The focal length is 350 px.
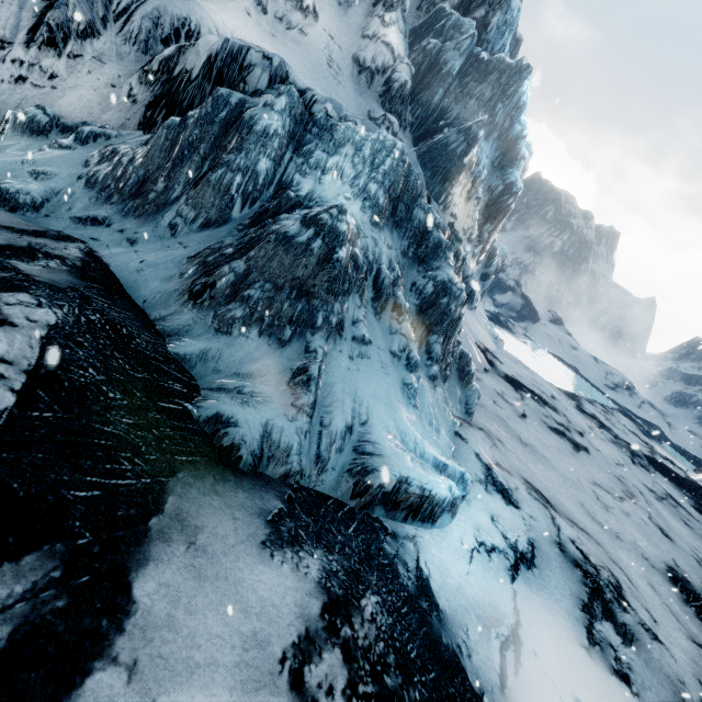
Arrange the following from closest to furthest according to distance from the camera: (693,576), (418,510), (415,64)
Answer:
1. (418,510)
2. (693,576)
3. (415,64)

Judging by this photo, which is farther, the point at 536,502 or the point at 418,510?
the point at 536,502

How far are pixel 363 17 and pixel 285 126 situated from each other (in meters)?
17.2

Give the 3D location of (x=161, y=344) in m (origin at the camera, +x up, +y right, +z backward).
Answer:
(0.09, -2.90, -5.38)

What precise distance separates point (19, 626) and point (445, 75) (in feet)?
87.6

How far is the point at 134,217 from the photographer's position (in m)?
7.36

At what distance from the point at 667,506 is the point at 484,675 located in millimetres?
17133

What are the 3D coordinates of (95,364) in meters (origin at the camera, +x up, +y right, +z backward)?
(-0.15, -2.81, -3.87)

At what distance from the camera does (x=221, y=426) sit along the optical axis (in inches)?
187

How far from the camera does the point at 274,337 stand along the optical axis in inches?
249

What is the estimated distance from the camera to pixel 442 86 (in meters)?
20.7

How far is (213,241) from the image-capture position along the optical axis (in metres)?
7.33

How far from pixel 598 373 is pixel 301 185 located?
2073 inches

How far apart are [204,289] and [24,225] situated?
3412 mm

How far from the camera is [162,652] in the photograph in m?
2.74

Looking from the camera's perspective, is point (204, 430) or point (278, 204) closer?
point (204, 430)

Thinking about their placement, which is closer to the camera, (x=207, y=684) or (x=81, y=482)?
(x=207, y=684)

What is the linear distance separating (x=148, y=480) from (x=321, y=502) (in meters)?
2.40

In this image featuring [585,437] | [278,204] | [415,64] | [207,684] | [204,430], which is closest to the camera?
[207,684]

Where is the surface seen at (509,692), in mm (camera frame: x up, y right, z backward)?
(-4571, 2120, -4695)

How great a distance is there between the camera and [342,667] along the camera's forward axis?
3.17 meters

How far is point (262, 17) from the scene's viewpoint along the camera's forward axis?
48.0 feet

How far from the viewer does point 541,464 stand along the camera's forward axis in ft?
37.7
